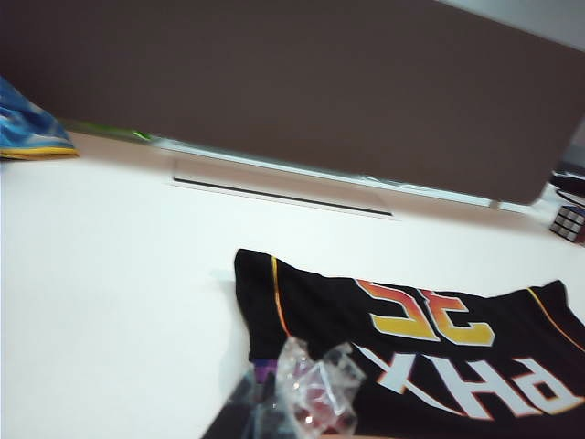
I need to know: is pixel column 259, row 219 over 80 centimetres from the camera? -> no
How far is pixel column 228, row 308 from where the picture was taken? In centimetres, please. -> Its depth is about 39.2 centimetres.
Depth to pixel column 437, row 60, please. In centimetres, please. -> Looks like 71.6 centimetres.
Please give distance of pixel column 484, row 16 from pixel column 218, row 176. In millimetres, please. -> My estimate is 514 millimetres.
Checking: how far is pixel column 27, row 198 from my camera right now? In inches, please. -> Approximately 18.6 inches.
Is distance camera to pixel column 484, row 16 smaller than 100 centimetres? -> yes
